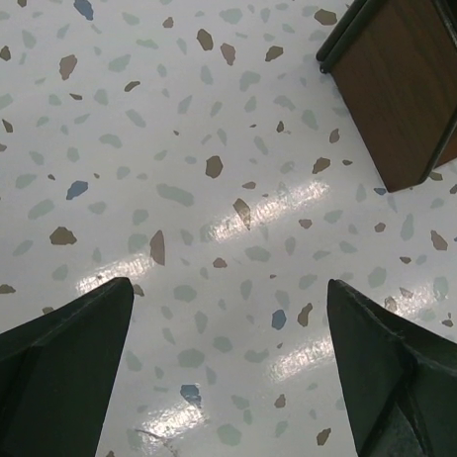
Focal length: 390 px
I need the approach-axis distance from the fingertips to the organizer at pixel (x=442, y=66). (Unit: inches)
5.2
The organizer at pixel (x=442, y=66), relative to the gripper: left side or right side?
right
